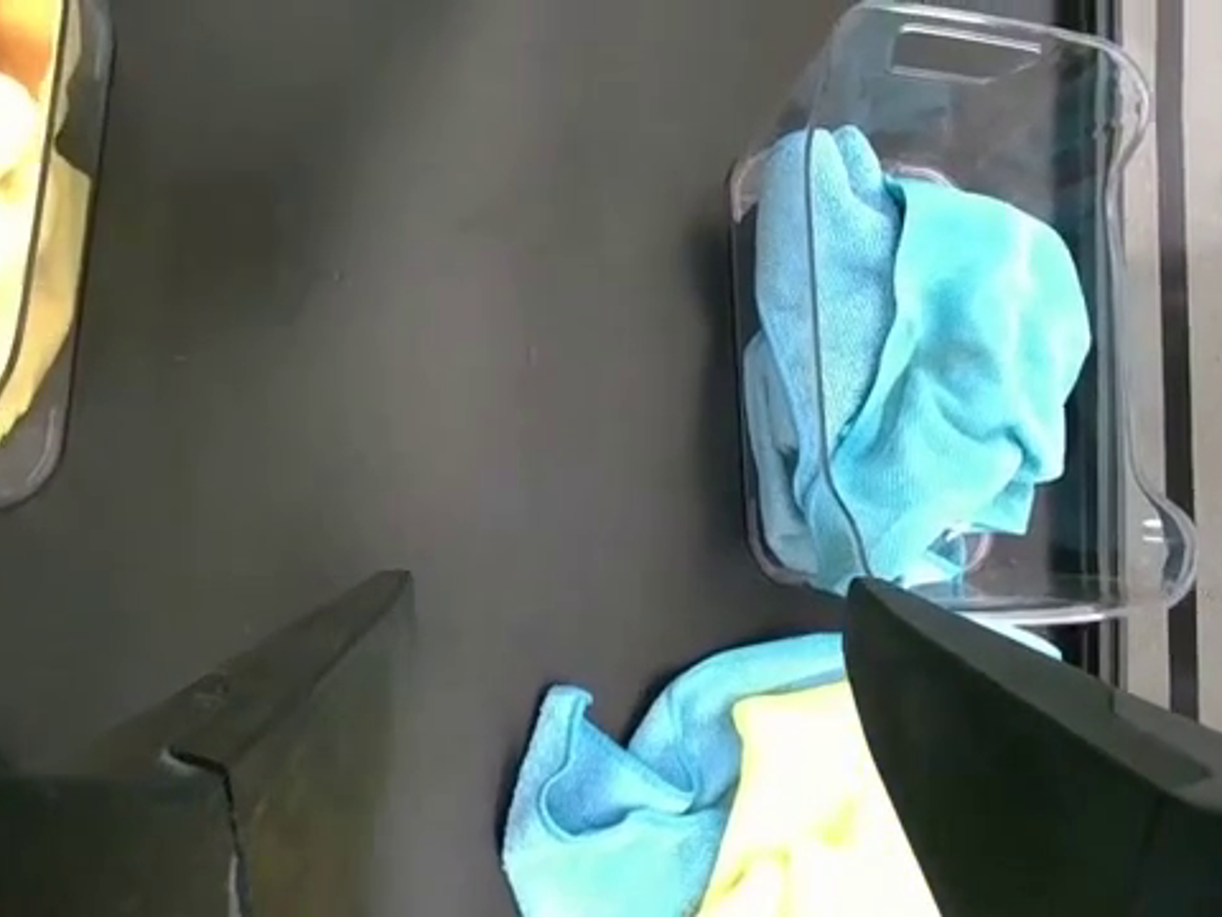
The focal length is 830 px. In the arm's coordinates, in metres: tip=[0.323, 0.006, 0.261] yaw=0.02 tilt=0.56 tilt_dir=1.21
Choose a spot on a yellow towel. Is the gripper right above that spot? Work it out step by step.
Yellow towel: at (815, 857)
Spot straight below the gripper: (447, 594)
Gap right in the image ≈ 0.159 m
Gap up in the image ≈ -0.112 m
Image right, in the arm's axes = (cos(yaw), sin(yaw)) = (cos(0.02), sin(0.02)) = (1.000, 0.020)
Image up, in the arm's axes = (-sin(yaw), cos(yaw)) = (-0.020, 1.000)
Move = gap right × image right + gap up × image up = 0.159 × (1.000, 0.020) + (-0.112) × (-0.020, 1.000) = (0.161, -0.109) m
Target = tip + move = (0.323, 0.006) + (0.161, -0.109) = (0.484, -0.103) m
Distance to move = √(0.161² + (-0.109)²) = 0.194 m
Lined up (within 0.02 m)? 0.194 ≥ 0.02, so no
